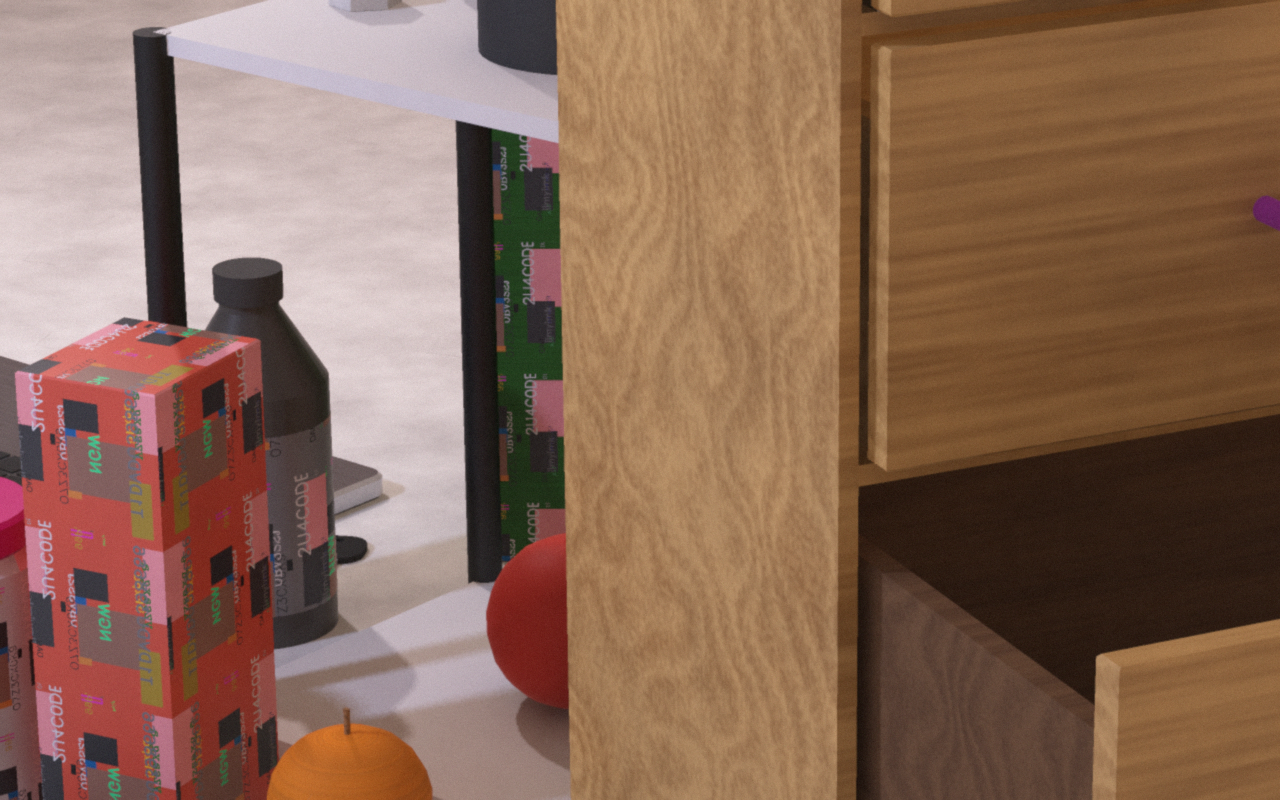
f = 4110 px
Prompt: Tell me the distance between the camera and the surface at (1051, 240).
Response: ~1.18 m.

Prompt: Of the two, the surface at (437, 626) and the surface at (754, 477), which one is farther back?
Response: The surface at (437, 626).

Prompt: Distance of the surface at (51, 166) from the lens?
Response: ~2.48 m.

